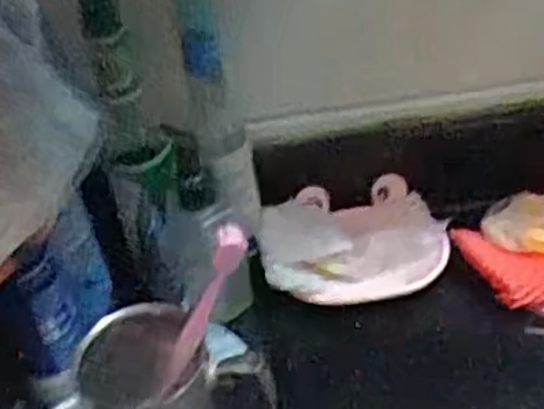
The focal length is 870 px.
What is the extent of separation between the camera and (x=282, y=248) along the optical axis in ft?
2.108

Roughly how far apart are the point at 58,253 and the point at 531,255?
33.8 centimetres

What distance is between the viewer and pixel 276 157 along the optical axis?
0.698 m

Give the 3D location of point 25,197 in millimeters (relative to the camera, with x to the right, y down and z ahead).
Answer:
(-120, -3, 434)

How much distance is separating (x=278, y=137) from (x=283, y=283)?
4.83 inches

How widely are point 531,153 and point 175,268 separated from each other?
0.304 m

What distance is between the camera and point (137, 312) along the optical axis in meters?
0.525

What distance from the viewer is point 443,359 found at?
1.945 feet

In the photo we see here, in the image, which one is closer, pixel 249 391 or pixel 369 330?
pixel 249 391

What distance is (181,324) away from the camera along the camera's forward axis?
53.1cm

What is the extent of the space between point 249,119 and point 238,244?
229 millimetres

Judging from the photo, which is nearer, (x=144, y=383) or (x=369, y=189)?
(x=144, y=383)

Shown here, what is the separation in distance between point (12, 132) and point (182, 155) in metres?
0.175

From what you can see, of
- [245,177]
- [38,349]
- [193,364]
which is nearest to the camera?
[193,364]

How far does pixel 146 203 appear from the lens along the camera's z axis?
600mm

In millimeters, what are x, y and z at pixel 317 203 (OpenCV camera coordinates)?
(36, -1, 685)

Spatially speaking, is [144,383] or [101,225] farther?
[101,225]

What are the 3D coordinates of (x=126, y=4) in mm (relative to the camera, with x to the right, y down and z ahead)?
(-88, -121, 534)

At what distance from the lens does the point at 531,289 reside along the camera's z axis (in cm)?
59.9

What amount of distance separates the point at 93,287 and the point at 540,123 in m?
0.368

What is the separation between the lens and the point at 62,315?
0.575 m

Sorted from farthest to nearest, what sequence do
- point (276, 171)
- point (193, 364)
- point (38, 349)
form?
point (276, 171), point (38, 349), point (193, 364)

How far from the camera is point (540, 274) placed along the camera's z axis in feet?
2.005
